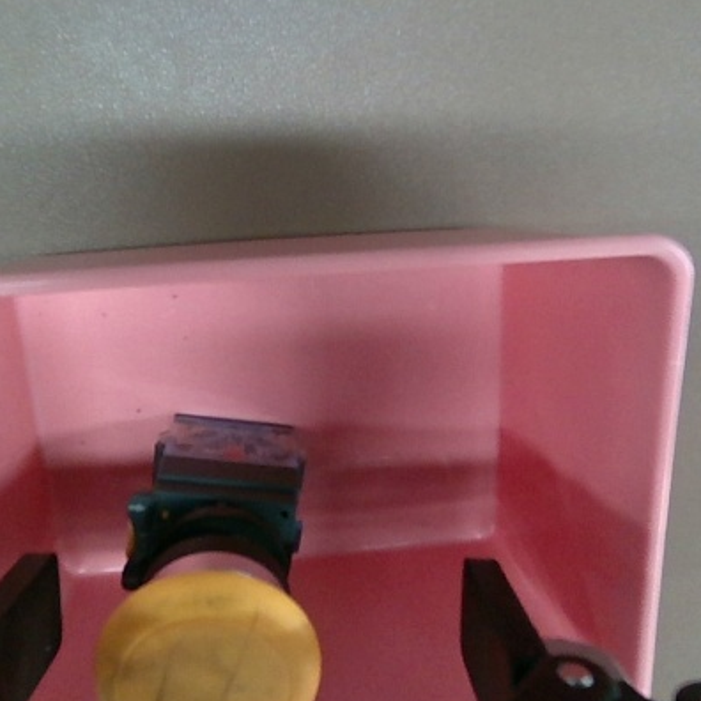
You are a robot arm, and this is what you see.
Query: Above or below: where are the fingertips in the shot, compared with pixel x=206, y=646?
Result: above
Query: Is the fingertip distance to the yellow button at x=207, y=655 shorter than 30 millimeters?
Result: no
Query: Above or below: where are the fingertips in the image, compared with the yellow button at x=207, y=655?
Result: above
